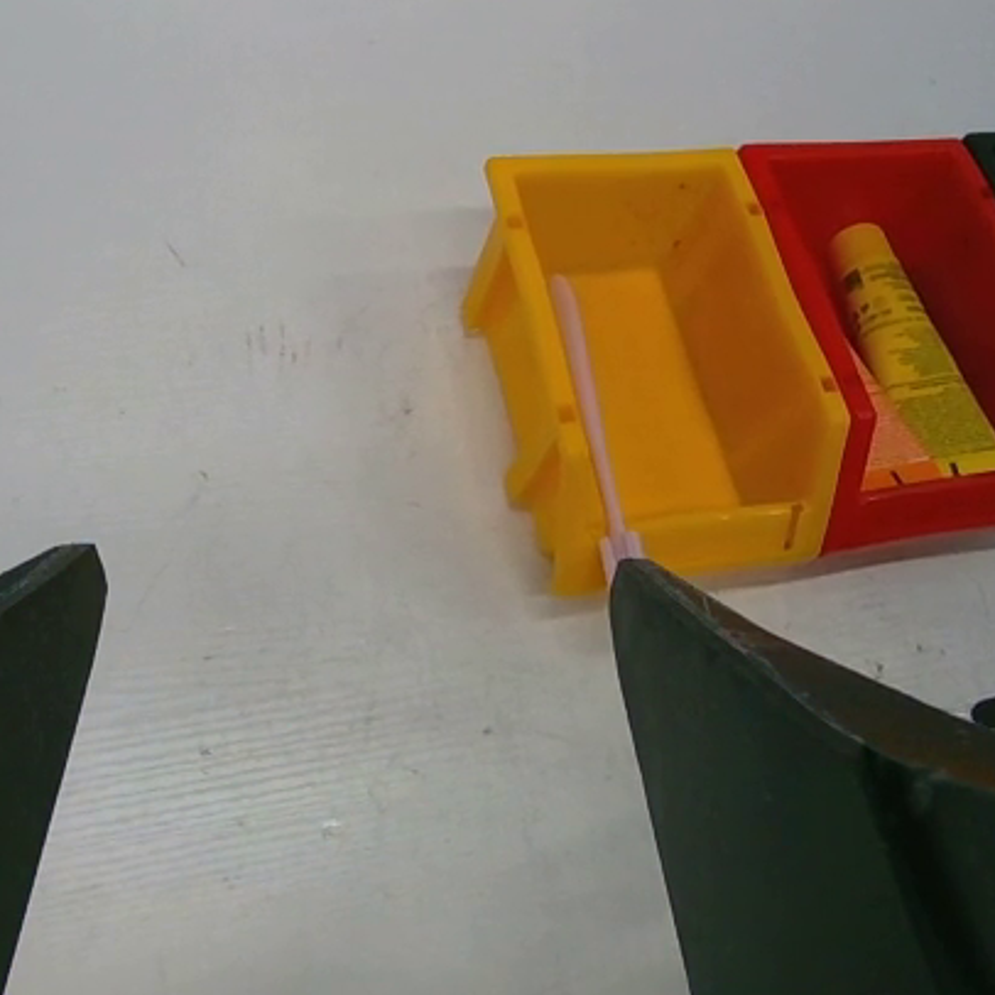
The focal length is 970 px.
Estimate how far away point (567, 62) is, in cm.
54.8
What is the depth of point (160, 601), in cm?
38.6
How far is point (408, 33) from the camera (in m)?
0.539
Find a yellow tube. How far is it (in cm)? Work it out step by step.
Position in the image: (898, 341)
Opposite edges: (878, 376), (939, 341)
Span in pixels = √((939 − 878)² + (376 − 341)²) = 70 px
True span ≈ 3.3 cm
Distance from the camera = focal length × true span ÷ span in pixels = 970 × 3.3 ÷ 70 = 45.7 cm
